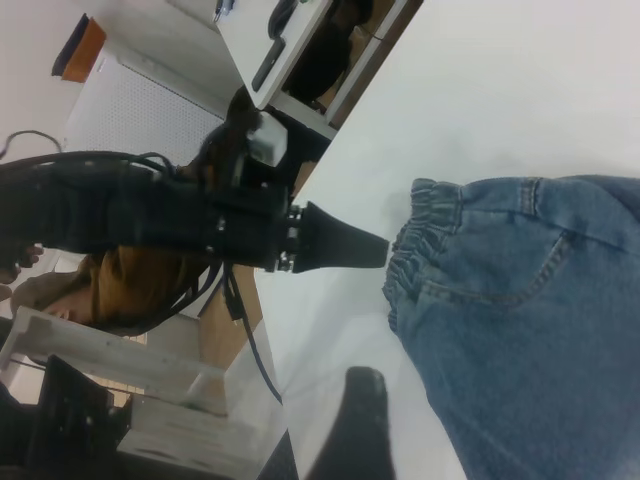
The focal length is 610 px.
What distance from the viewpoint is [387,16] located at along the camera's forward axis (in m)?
1.613

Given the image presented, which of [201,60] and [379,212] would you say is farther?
[201,60]

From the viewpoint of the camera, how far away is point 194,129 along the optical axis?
6.584 ft

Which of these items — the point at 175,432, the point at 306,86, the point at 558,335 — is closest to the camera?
the point at 558,335

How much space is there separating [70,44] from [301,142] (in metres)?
0.884

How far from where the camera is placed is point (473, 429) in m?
0.367

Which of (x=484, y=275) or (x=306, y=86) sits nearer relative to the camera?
(x=484, y=275)

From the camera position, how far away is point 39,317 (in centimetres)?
127.7

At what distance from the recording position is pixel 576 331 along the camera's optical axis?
35.5cm

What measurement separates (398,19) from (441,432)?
141.2cm

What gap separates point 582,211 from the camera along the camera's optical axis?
1.142 feet

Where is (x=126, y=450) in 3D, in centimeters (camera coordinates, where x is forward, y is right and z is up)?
(103.0, -31.6, -34.5)

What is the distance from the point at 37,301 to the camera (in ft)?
5.174

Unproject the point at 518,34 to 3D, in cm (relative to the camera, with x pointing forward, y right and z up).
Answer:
(53.0, 17.6, 18.2)

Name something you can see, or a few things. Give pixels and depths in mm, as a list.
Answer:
- waistband [415, 251]: 426 mm

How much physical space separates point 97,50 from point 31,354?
1098 mm

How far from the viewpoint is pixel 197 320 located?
8.252ft

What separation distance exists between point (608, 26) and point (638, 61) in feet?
0.169
